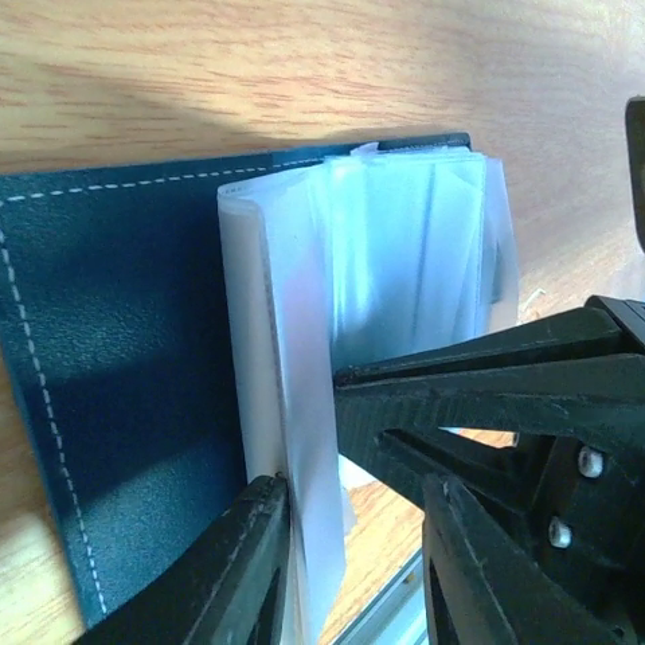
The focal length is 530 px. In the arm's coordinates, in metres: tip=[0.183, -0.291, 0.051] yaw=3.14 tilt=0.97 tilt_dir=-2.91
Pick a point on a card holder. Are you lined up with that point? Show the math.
Card holder: at (98, 261)
Going straight down, the gripper lands at: (276, 469)
Error right in the picture ≈ -0.020 m
Error up in the picture ≈ 0.043 m
Picture right, in the arm's axes = (cos(yaw), sin(yaw)) = (cos(3.14), sin(3.14)) = (-1.000, 0.002)
Picture up, in the arm's axes = (-sin(yaw), cos(yaw)) = (-0.002, -1.000)
Move = error right × picture right + error up × picture up = -0.020 × (-1.000, 0.002) + 0.043 × (-0.002, -1.000) = (0.020, -0.043) m
Goal = tip + move = (0.183, -0.291) + (0.020, -0.043) = (0.203, -0.334) m
Length of the move = √(0.020² + (-0.043)²) = 0.047 m
Lined up (within 0.02 m)? 0.047 ≥ 0.02, so no
